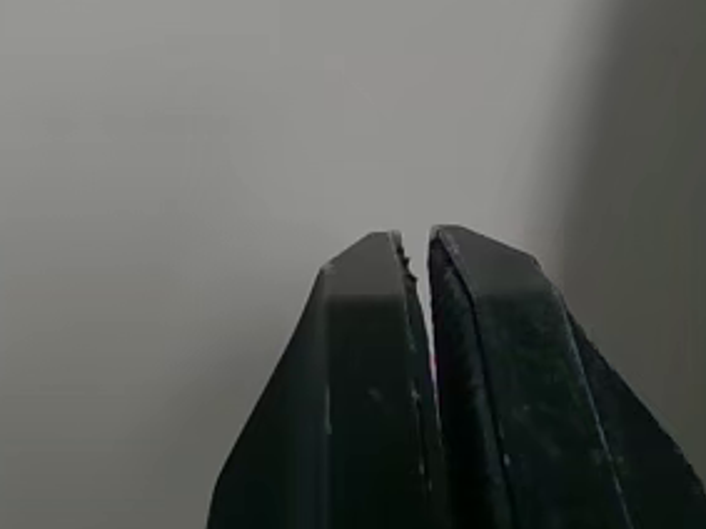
Tell me how far into the scene the point at (542, 53) sits, measured from the camera. (in millimetres) Leave out the unit. 141
the depth at the point at (238, 492) in millimetres? Leave out the unit. 66
Find out if the point at (357, 492) is farther than 40 mm from the camera Yes.
At what distance from the camera does the point at (522, 345) appear in millimetres? Leave out the unit. 73
How far away does the point at (223, 510) sit from the point where this was shot in millimetres? Leave out the unit. 66
Can you tell how far the point at (457, 445) is from the camera in millimetres? Leave out the unit. 77
How far is it from the point at (238, 492) over to the point at (457, 445) in millimetres? Leave out the unit. 19
